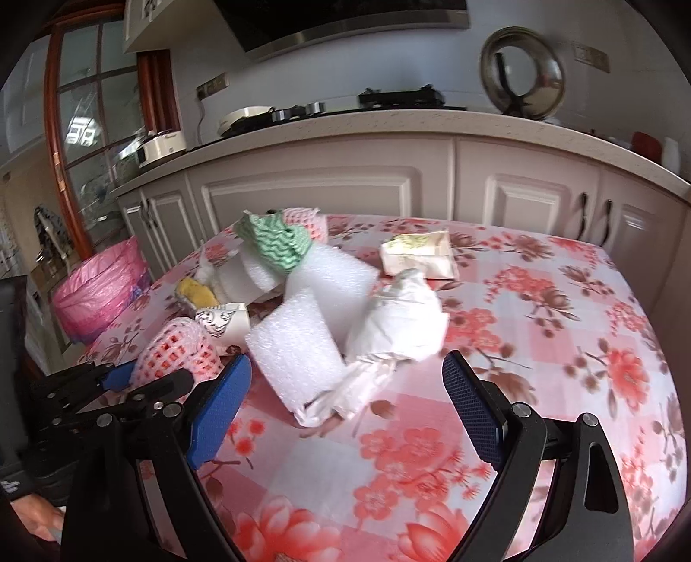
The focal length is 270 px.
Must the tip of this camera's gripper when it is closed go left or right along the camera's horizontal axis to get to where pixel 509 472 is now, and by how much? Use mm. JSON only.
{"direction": "right", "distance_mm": 41}

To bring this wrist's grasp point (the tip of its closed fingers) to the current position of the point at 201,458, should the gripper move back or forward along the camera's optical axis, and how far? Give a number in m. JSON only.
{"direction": "back", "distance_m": 0.067}

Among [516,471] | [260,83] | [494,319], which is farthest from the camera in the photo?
[260,83]

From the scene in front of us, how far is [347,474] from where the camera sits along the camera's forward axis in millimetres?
148

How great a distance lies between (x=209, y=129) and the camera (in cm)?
115.6

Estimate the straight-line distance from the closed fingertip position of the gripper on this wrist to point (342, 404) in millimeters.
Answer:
66

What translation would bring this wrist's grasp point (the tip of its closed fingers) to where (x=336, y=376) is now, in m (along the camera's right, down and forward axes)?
(-0.009, 0.027, 0.052)

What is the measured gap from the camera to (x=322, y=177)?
52.3 cm

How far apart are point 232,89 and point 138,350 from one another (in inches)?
52.12

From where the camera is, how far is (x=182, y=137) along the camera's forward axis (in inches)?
41.98

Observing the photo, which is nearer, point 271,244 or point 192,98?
point 271,244

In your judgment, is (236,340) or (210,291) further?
(210,291)

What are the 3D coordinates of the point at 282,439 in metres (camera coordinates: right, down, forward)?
(-0.049, 0.115, 0.173)

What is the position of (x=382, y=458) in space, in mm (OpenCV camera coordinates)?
(24, 118, 155)

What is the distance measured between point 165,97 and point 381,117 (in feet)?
5.36

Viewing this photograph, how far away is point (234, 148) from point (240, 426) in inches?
22.63

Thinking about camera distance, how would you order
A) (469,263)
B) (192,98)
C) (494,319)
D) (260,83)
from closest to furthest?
(494,319) → (469,263) → (260,83) → (192,98)

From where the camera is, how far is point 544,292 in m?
0.26

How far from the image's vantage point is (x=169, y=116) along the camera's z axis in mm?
1125

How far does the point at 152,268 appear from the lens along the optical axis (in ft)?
3.72

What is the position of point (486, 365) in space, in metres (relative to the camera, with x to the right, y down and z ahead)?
(0.120, 0.069, 0.202)

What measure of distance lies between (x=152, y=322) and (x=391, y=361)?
0.34m

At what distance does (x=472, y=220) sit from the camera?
454 millimetres

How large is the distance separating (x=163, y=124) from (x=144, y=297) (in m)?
1.52

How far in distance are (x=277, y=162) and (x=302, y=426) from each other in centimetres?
53.1

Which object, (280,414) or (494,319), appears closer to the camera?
(280,414)

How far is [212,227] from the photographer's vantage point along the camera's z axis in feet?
2.44
